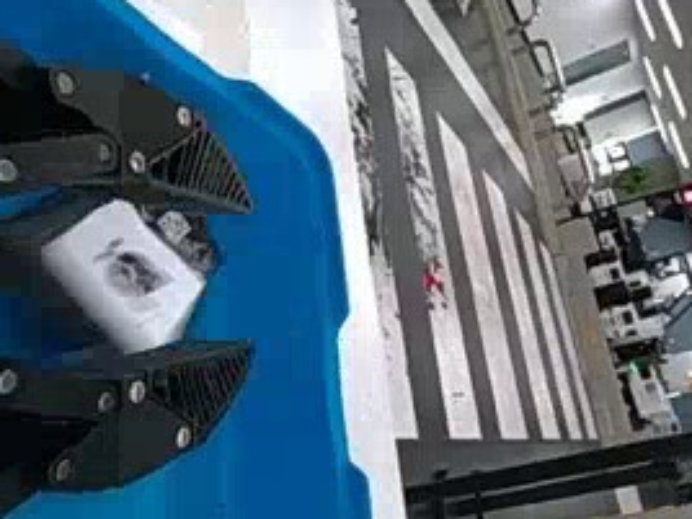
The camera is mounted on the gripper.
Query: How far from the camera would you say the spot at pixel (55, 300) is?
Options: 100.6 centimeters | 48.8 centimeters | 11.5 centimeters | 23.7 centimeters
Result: 23.7 centimeters
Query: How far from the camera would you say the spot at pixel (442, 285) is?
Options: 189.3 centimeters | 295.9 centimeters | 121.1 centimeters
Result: 295.9 centimeters
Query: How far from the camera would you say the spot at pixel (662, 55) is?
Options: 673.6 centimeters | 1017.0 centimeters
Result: 673.6 centimeters
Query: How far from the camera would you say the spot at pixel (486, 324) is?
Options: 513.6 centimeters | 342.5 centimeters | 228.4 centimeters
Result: 342.5 centimeters
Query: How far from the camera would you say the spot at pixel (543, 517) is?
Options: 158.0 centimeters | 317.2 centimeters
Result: 317.2 centimeters
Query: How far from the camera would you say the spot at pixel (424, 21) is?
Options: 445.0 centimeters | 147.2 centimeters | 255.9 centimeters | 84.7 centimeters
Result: 445.0 centimeters
